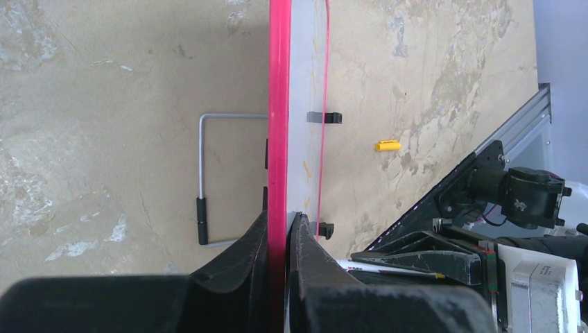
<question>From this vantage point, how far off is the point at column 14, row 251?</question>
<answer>261mm</answer>
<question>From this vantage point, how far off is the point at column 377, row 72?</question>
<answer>417mm</answer>
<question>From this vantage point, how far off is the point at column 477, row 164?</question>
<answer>575mm</answer>
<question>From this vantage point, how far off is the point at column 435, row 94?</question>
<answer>484mm</answer>
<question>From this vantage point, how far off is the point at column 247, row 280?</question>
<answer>70mm</answer>
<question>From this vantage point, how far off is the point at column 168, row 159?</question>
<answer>305mm</answer>
